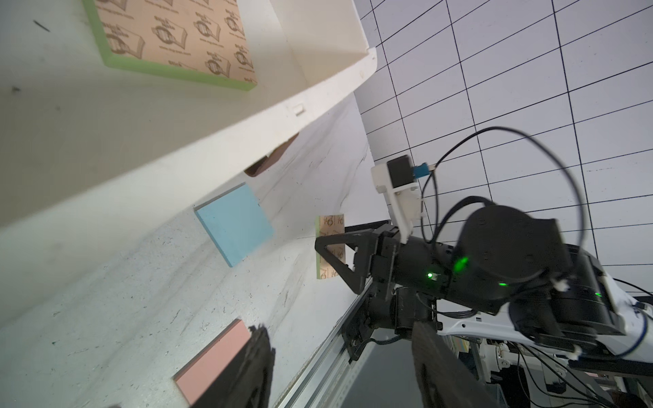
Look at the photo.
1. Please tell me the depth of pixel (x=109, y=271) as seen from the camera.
8.0in.
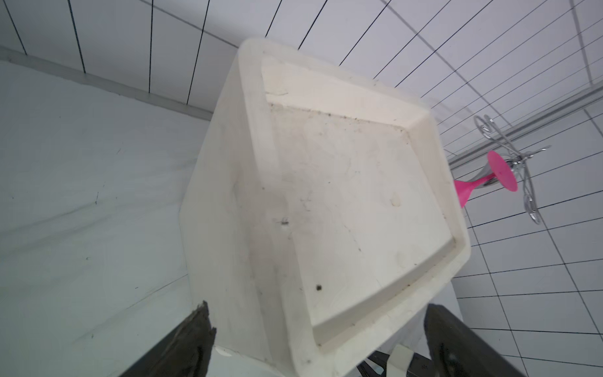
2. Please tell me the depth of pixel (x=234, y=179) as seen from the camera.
6.5in.
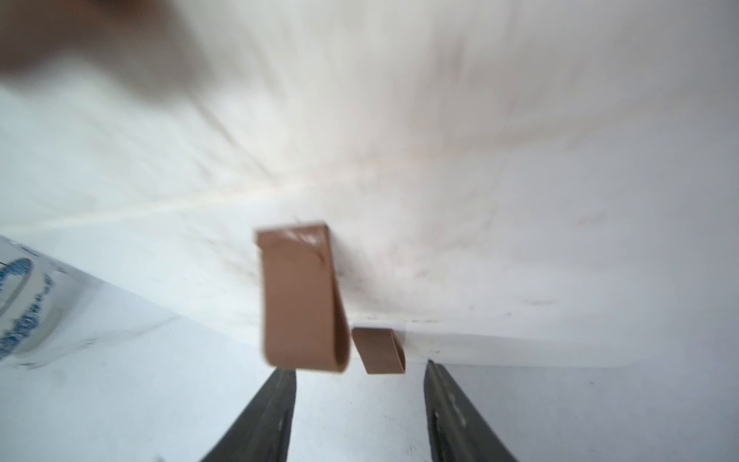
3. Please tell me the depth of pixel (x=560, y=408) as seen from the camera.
5.2in.
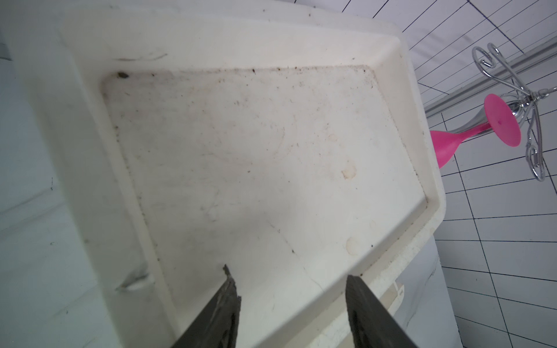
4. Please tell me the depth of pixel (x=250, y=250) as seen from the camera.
4.6in.
